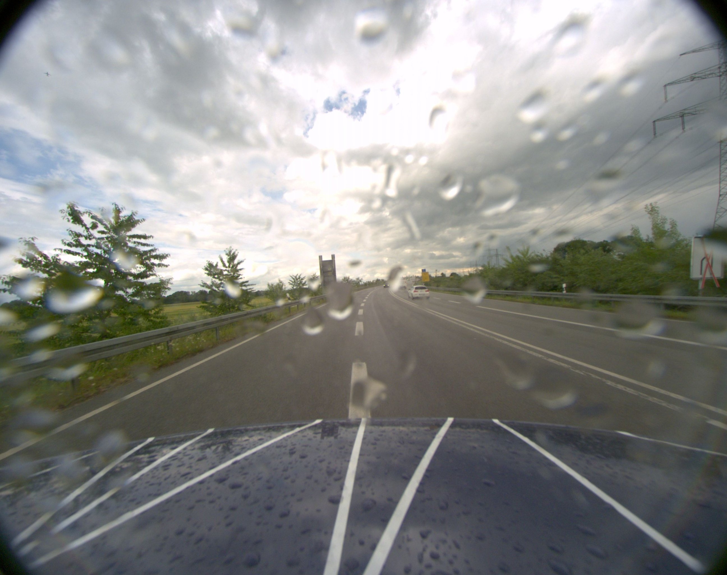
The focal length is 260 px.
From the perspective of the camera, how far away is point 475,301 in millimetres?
21713

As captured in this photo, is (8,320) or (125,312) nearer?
(8,320)

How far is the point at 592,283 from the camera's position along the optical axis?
1802 cm

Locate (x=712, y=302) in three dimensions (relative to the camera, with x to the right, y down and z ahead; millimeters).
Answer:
(12308, 426, 9042)

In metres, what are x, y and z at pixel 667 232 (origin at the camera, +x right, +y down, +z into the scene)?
(16.77, -3.18, 14.13)

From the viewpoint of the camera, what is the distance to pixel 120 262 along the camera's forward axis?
980 cm

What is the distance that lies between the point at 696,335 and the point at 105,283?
1907 cm

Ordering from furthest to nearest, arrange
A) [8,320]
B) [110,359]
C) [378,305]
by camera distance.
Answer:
[378,305]
[8,320]
[110,359]

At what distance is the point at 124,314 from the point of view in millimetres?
9796

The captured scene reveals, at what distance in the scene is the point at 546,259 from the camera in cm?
2362

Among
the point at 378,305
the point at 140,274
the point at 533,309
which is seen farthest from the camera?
the point at 378,305

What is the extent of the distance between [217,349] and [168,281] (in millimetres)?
8082

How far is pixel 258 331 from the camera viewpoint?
10.1 m

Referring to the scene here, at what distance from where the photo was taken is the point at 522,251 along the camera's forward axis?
30.1 meters

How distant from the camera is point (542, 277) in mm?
24147

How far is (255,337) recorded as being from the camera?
28.7 ft

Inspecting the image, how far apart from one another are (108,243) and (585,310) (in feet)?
72.4

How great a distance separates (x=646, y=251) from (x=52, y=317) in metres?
27.4

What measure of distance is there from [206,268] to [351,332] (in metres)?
15.7

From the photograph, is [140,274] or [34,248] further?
[140,274]

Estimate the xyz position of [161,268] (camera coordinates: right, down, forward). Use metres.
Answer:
(-9.08, -0.98, 11.39)

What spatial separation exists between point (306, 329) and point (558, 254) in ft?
79.8
